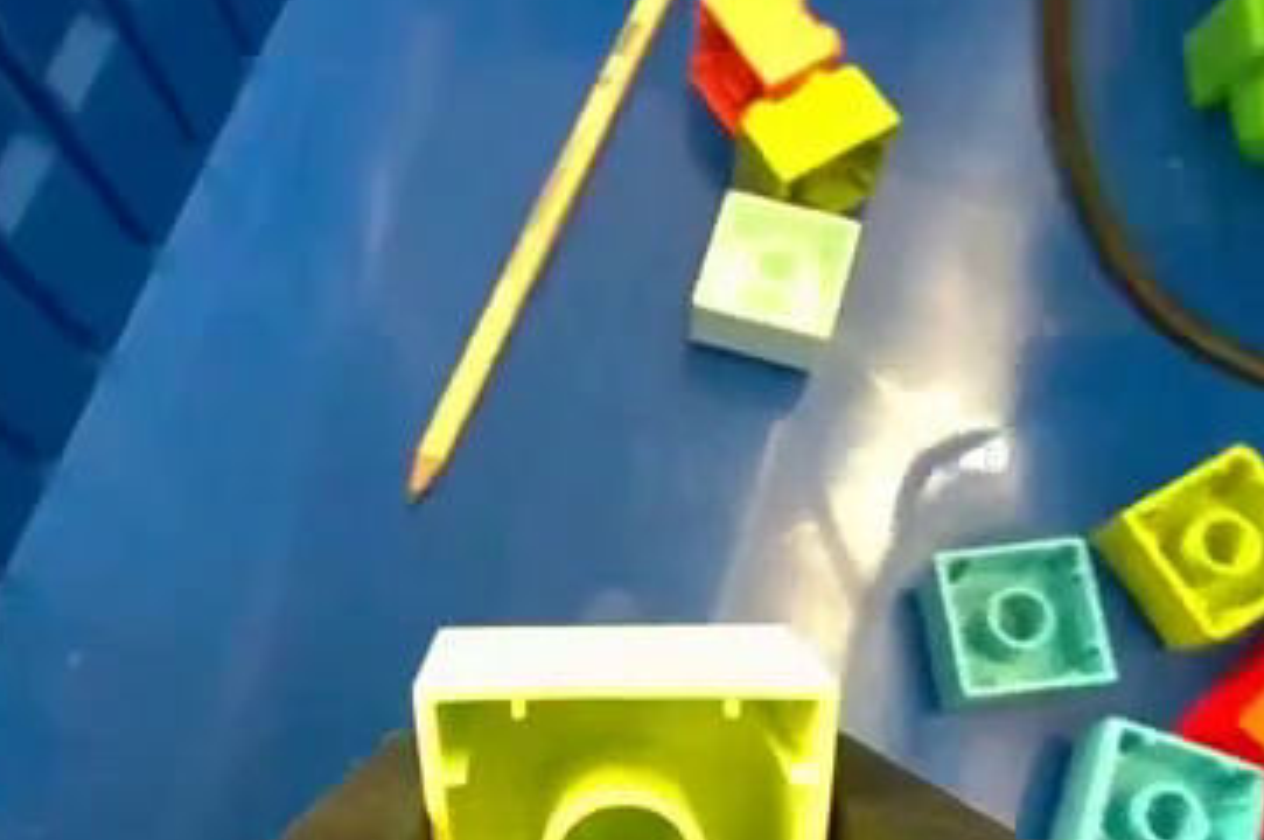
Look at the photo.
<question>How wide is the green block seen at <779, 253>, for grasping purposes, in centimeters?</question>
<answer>I'd say 3.2 cm.</answer>
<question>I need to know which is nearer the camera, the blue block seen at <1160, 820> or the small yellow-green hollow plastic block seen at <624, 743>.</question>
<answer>That would be the small yellow-green hollow plastic block.</answer>
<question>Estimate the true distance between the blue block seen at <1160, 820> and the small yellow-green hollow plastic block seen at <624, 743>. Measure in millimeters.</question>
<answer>Roughly 195 mm in a straight line.</answer>
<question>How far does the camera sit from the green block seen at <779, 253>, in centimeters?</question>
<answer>Roughly 25.9 cm from the viewpoint.</answer>
